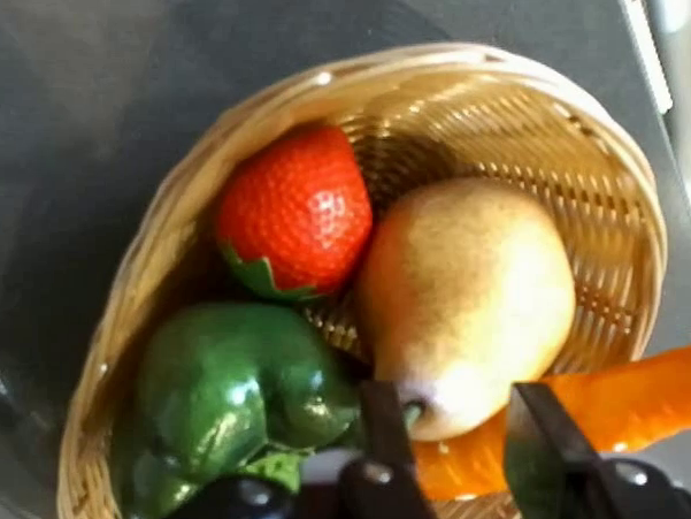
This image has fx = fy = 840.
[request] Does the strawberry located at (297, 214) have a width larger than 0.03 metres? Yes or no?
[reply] Yes
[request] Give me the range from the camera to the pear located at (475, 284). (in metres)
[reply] 0.209 metres
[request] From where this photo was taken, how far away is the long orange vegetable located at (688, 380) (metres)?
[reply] 0.199 metres
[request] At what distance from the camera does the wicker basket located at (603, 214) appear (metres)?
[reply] 0.229 metres
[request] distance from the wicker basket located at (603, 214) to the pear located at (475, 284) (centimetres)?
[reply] 4.8 centimetres
